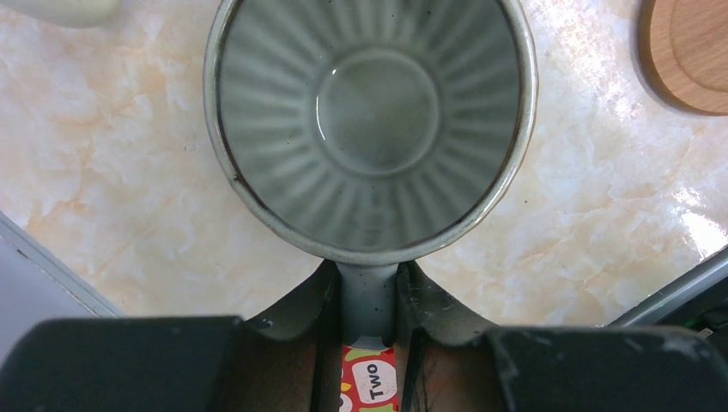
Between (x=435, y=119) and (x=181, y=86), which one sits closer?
(x=435, y=119)

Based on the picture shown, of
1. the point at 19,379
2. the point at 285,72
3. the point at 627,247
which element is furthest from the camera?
the point at 627,247

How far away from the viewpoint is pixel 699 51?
6.71 inches

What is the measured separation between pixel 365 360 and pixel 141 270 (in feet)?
0.448

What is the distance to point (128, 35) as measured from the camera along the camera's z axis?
0.175 meters

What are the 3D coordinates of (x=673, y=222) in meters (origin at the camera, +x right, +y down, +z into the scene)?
(0.165, 0.009, 0.200)

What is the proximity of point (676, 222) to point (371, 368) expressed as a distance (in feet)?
0.609

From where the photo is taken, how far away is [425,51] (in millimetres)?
144

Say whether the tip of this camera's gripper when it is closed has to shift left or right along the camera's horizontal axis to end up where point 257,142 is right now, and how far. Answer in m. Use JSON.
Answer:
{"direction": "left", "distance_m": 0.038}

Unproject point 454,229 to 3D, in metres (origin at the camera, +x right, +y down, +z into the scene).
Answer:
(0.026, 0.007, 0.113)

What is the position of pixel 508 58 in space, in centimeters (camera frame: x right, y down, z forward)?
(4.2, -4.4, 11.1)

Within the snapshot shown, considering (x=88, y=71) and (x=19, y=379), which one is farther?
(x=88, y=71)

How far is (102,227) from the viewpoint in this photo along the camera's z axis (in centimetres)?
20.2

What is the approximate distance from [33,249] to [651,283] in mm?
351

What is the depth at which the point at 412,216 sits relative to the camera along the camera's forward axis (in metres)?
0.140

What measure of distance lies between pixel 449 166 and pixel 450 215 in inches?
0.98

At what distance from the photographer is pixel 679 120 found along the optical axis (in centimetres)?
18.4

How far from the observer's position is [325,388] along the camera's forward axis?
77mm

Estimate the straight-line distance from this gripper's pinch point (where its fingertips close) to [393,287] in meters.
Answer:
0.032

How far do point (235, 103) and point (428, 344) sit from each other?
9.4 centimetres

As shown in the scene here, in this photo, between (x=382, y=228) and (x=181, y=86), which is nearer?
(x=382, y=228)

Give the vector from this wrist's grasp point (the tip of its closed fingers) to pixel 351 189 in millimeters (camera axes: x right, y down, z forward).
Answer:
(-8, -26, 10)

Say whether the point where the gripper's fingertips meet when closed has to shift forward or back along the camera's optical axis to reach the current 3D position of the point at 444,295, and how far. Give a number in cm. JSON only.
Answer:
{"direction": "back", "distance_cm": 5.5}

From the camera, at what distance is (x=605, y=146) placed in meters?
0.188

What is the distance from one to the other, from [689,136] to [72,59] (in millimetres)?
310

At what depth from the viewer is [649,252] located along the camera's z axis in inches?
8.06

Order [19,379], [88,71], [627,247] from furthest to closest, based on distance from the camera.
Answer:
[627,247]
[88,71]
[19,379]
